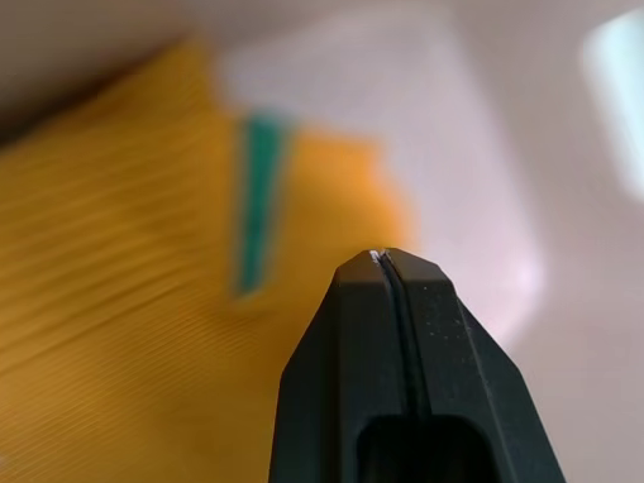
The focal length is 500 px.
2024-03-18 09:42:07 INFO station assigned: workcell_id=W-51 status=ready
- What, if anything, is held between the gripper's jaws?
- The gripper doesn't appear to be holding anything.
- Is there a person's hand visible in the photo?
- No, there isn't.
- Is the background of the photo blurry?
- Yes, it is.
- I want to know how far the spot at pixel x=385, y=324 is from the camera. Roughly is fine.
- 7cm, roughly.
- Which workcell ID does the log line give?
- W-51
